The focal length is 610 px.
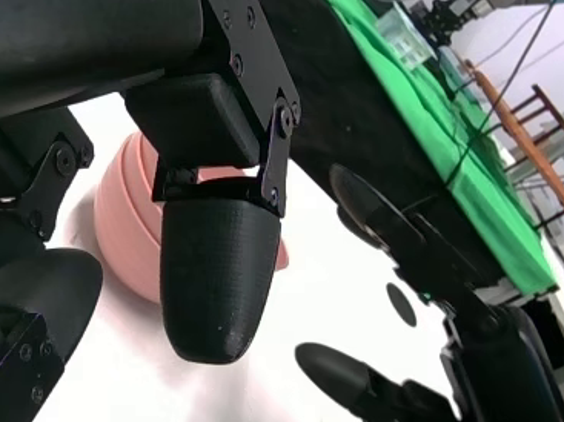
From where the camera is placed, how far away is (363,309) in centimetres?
62.2

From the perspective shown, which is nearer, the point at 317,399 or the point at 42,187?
the point at 42,187

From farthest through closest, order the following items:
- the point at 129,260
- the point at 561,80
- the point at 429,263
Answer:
the point at 561,80 → the point at 129,260 → the point at 429,263

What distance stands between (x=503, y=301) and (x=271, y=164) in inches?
45.88

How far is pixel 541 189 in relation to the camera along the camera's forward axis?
57.58 inches

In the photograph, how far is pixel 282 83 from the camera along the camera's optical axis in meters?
0.143

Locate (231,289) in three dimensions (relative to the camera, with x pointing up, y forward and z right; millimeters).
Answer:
(-16, 126, -11)

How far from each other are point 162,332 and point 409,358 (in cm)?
35.4

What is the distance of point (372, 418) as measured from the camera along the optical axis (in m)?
0.296

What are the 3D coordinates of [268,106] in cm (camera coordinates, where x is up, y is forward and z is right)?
(2.3, 13.5, -0.3)

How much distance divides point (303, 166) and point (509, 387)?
0.817m

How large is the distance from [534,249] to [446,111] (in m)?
0.307

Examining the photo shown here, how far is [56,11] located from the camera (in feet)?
0.220

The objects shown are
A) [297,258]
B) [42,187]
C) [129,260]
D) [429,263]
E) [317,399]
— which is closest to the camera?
[42,187]

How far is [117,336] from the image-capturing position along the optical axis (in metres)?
0.331

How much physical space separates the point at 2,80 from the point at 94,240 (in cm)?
31.2

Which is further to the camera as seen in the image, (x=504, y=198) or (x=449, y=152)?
(x=504, y=198)

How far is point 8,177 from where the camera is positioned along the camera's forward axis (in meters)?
0.116

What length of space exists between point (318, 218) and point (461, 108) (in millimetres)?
840

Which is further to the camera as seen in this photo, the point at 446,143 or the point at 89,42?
the point at 446,143

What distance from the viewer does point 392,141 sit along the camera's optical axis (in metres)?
1.039

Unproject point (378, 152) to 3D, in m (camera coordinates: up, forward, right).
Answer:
(0.098, 1.049, 0.160)

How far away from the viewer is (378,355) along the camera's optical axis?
589 mm
